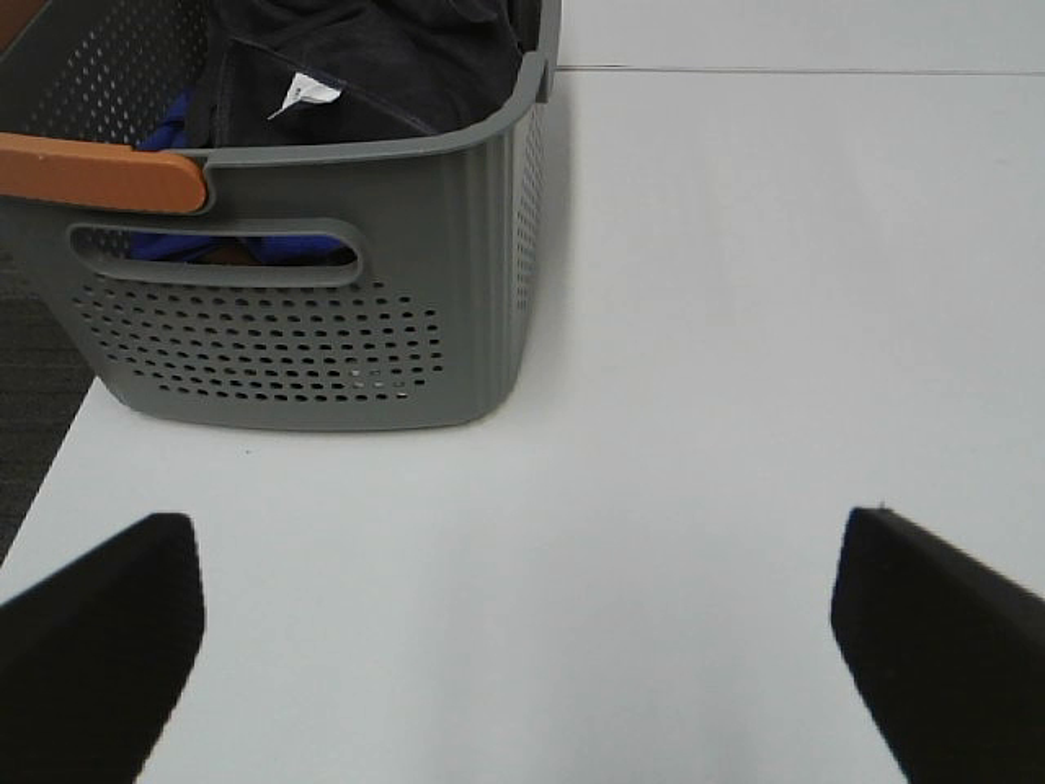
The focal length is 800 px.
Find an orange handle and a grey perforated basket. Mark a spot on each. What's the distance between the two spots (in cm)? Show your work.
Orange handle: pixel (97, 173), depth: about 29.8 cm
Grey perforated basket: pixel (329, 342), depth: about 38.3 cm
Difference in the image plane: about 8.8 cm
Depth difference = 38.3 - 29.8 = 8.5 cm
Straight-line distance = sqrt(difference in the image plane^2 + depth difference^2) = sqrt(8.8^2 + 8.5^2) = 12.2 cm
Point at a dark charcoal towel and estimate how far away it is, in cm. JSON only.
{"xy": [368, 57], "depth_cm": 52.0}
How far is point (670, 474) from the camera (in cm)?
42.9
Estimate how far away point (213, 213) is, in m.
0.317
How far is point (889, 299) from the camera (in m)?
0.512
